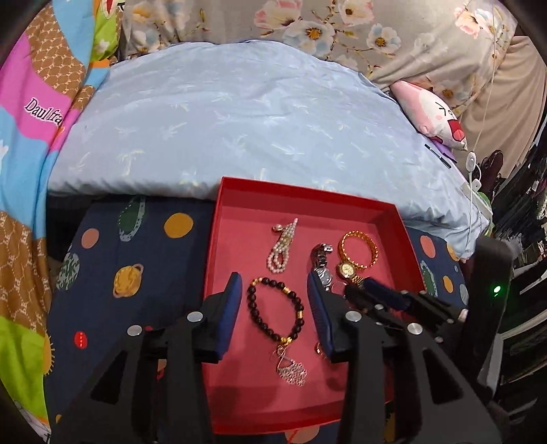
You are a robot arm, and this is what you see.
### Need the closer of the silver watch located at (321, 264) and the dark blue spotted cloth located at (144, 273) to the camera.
The dark blue spotted cloth.

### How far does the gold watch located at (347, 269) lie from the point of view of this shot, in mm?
About 237 mm.

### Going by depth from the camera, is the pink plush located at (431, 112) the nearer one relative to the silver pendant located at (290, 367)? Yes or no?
No.

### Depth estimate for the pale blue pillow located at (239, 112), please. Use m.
About 0.333 m.

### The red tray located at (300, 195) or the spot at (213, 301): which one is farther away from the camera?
The red tray located at (300, 195).

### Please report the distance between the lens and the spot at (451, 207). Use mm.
About 369 mm.

